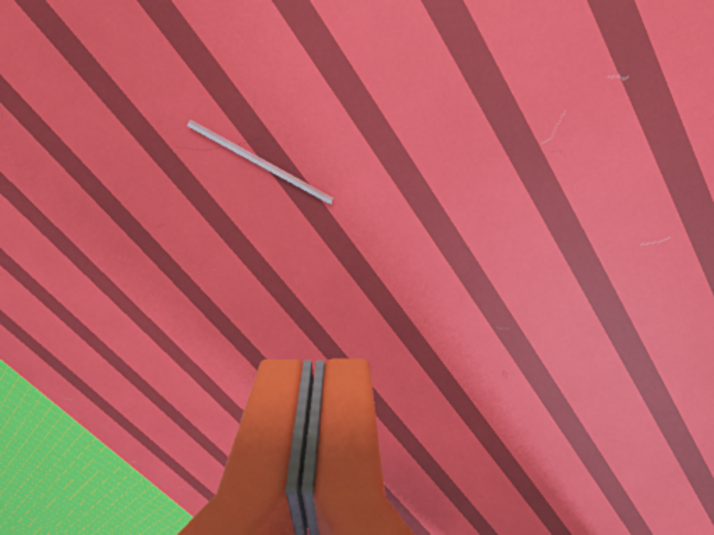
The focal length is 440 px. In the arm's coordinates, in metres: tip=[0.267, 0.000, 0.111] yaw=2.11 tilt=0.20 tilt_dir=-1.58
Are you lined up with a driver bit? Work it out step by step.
Driver bit: at (260, 162)
Going straight down, the gripper lands at: (380, 205)
Error right in the picture ≈ -0.047 m
Error up in the picture ≈ 0.017 m
Picture right, in the arm's axes = (cos(yaw), sin(yaw)) = (cos(2.11), sin(2.11)) = (-0.513, 0.858)
Picture up, in the arm's axes = (-sin(yaw), cos(yaw)) = (-0.858, -0.513)
Move = error right · picture right + error up · picture up = -0.047 · (-0.513, 0.858) + 0.017 · (-0.858, -0.513) = (0.010, -0.049) m
Target = tip + move = (0.267, 0.000) + (0.010, -0.049) = (0.277, -0.049) m
Distance to move = √(0.010² + (-0.049)²) = 0.050 m
Lined up (within 0.02 m)? 0.050 ≥ 0.02, so no
